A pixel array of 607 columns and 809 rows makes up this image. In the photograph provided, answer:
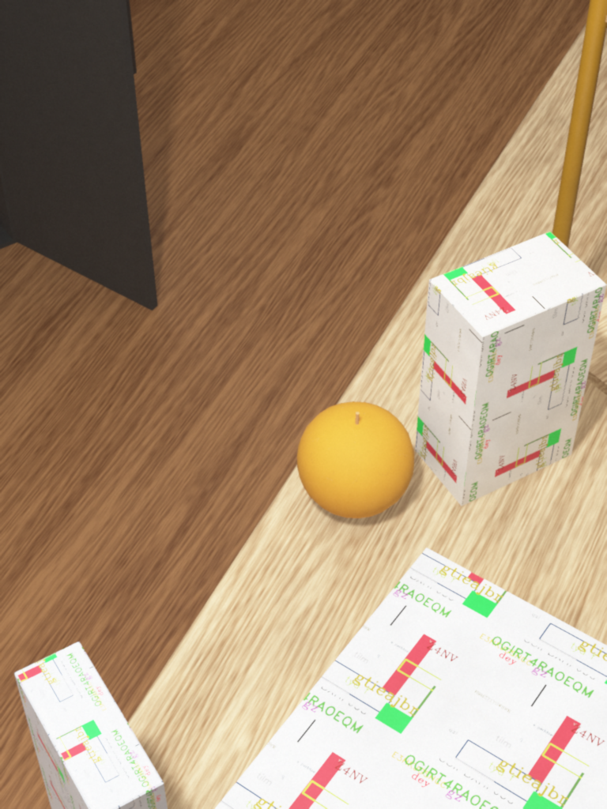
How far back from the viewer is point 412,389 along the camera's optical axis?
1.10m

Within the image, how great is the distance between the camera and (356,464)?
3.160ft

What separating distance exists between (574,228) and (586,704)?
470 millimetres

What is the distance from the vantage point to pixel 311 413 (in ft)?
6.95

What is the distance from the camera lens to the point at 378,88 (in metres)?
2.68

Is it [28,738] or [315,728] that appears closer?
[315,728]

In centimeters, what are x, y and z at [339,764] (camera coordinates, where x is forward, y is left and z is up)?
(88.4, -2.2, -22.2)

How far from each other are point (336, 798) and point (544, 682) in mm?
158

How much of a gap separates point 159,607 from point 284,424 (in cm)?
36.3

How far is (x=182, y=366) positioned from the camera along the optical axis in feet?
7.16

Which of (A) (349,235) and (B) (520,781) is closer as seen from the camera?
(B) (520,781)

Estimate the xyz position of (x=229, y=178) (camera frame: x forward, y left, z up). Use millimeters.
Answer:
(2495, 129, 393)

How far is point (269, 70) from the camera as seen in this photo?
8.920ft

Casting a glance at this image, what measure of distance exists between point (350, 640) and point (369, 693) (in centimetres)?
4.2

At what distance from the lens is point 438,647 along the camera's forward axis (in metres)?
0.94

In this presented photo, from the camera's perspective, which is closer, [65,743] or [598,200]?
[65,743]

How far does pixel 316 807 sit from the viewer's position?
2.837 ft
